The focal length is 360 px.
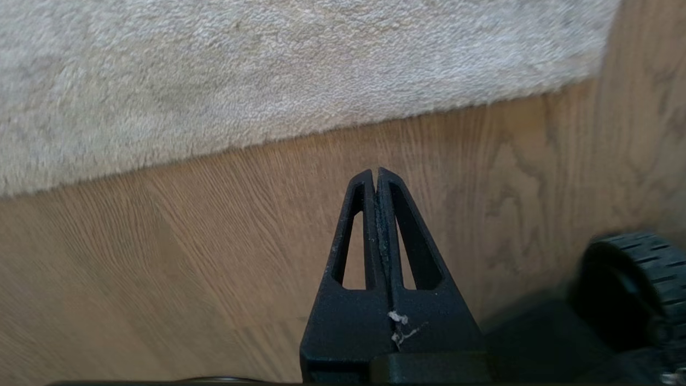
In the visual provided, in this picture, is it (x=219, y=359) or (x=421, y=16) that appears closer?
(x=421, y=16)

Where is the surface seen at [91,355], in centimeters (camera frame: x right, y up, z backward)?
(-38.9, -25.1, -54.0)

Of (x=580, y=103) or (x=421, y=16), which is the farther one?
(x=580, y=103)

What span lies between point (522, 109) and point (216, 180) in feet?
1.126

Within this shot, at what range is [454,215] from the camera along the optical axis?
0.451 metres

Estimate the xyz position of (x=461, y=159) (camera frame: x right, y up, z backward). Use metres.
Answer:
(0.137, 0.039, -0.408)

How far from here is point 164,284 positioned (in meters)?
0.472

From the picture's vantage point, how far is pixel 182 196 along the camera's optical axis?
40.0 cm

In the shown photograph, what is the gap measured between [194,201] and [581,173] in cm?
46.5

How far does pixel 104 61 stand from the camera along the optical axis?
0.312 metres

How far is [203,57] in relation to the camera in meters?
0.318

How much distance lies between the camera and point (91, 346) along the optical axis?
1.735 ft

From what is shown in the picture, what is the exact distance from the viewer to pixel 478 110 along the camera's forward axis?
378 millimetres

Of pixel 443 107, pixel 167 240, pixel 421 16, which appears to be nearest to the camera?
pixel 421 16

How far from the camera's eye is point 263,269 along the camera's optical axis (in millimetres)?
470

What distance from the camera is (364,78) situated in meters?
0.340

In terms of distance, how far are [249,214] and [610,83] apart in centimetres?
42.2

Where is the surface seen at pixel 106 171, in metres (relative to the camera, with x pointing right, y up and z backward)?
(-0.246, 0.022, -0.367)

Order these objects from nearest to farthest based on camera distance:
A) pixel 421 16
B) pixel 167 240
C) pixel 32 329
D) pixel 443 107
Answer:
pixel 421 16 → pixel 443 107 → pixel 167 240 → pixel 32 329

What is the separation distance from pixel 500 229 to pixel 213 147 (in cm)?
37.0

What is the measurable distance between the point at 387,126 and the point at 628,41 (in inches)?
9.94

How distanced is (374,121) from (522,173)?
201mm

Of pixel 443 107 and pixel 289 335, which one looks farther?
pixel 289 335
